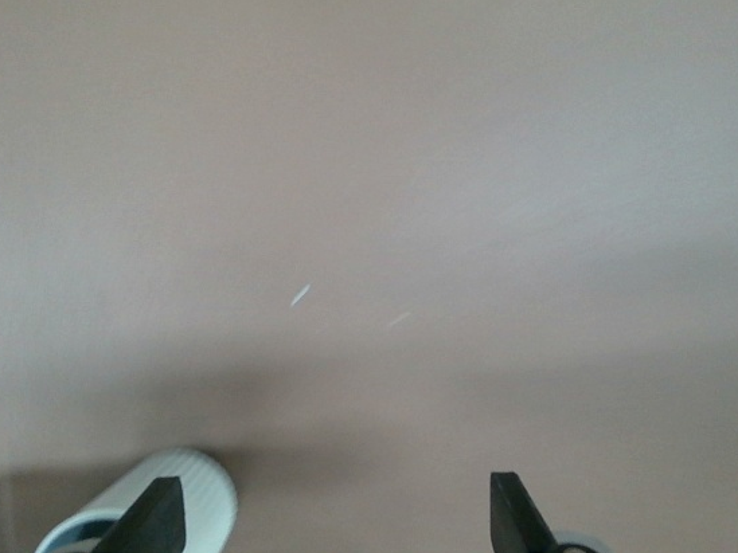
camera range to the surface at column 334, row 474 ... 34 cm
the surface at column 629, row 197 camera depth ... 34 cm
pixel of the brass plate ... Not in this picture
pixel of the pale ribbed cylinder ... column 210, row 505
